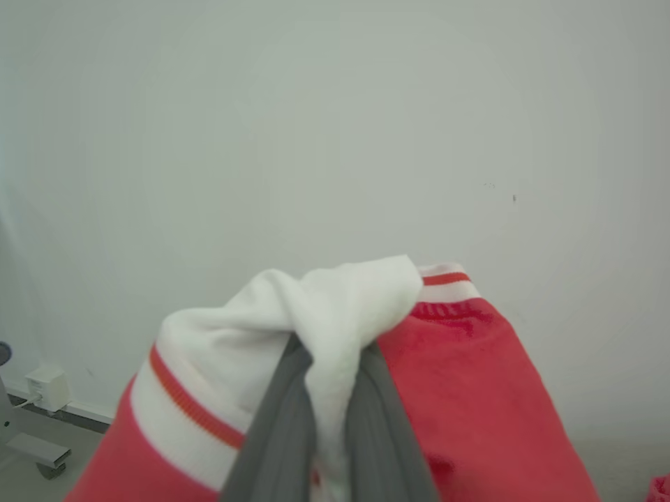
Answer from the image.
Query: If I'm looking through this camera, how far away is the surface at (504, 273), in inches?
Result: 18
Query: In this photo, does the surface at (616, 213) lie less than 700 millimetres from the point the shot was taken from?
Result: Yep
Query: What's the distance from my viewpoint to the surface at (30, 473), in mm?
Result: 691
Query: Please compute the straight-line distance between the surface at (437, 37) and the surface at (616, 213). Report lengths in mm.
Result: 307
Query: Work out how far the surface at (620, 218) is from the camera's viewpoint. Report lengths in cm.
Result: 41
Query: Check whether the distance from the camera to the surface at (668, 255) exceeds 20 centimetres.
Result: Yep
